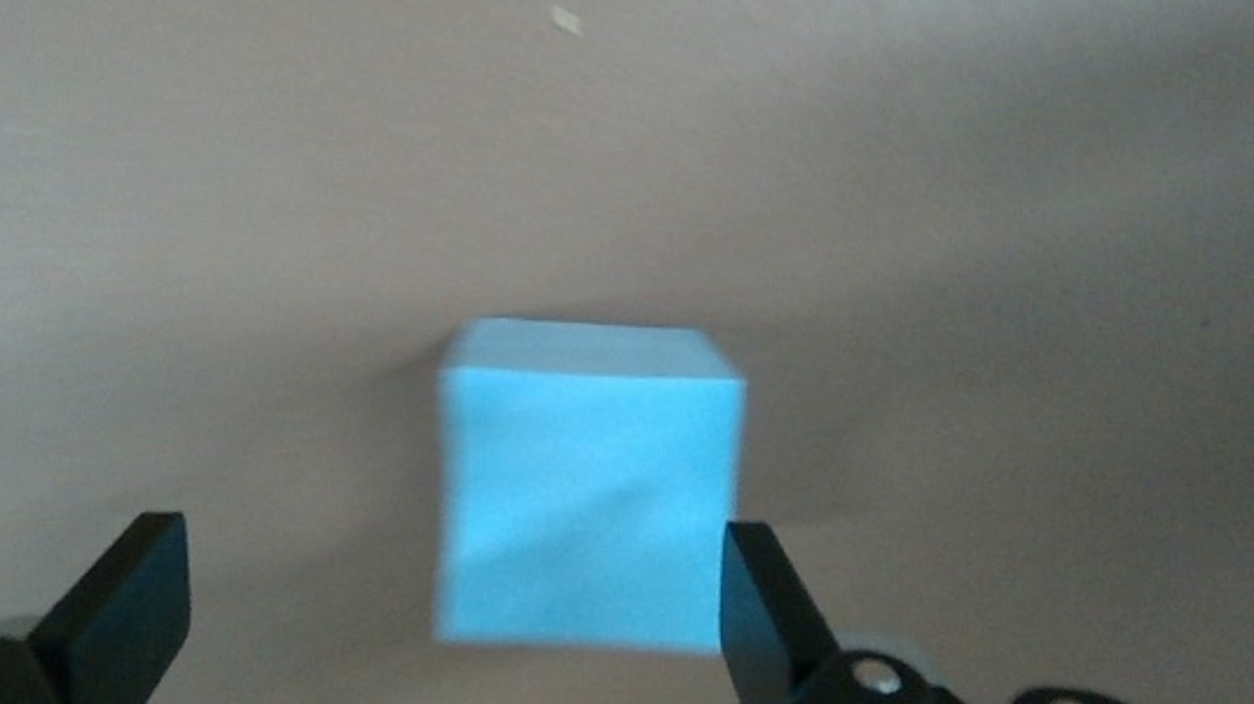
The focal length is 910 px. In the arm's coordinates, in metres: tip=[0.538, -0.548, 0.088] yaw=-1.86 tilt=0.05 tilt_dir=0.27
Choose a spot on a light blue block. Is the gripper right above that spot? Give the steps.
Light blue block: pixel (588, 485)
Where the gripper would land: (467, 519)
Offset right in the picture ≈ 0.025 m
Offset up in the picture ≈ 0.007 m
Picture right, in the arm's axes = (cos(yaw), sin(yaw)) = (cos(-1.86), sin(-1.86)) = (-0.285, -0.958)
Picture up, in the arm's axes = (-sin(yaw), cos(yaw)) = (0.958, -0.285)
Move = offset right · picture right + offset up · picture up = 0.025 · (-0.285, -0.958) + 0.007 · (0.958, -0.285) = (0.000, -0.026) m
New position = tip + move = (0.538, -0.548) + (0.000, -0.026) = (0.538, -0.574) m
Length of the move = √(0.000² + (-0.026)²) = 0.026 m
Lined up (within 0.02 m)? 0.026 ≥ 0.02, so no
